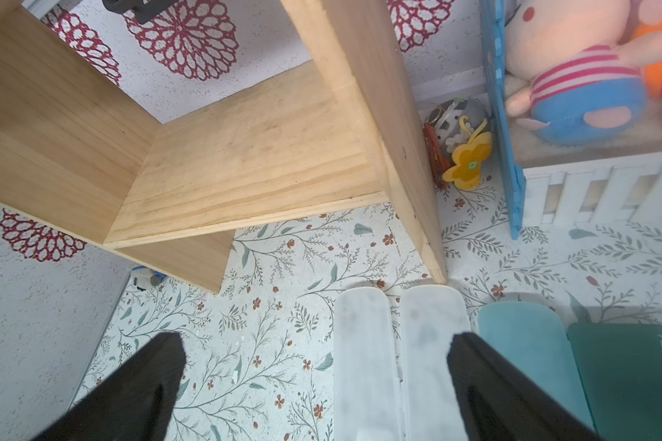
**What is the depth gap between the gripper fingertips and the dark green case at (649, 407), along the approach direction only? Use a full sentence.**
Along the tool axis, the dark green case at (649, 407) sits beyond the tool tip by 7.6 centimetres.

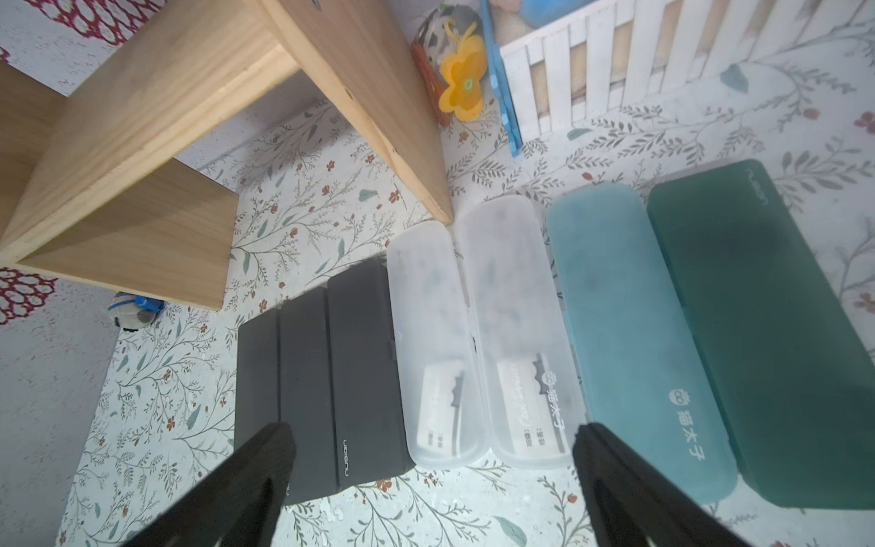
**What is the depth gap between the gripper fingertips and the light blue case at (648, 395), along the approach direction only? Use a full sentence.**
Along the tool axis, the light blue case at (648, 395) sits beyond the tool tip by 9.5 centimetres.

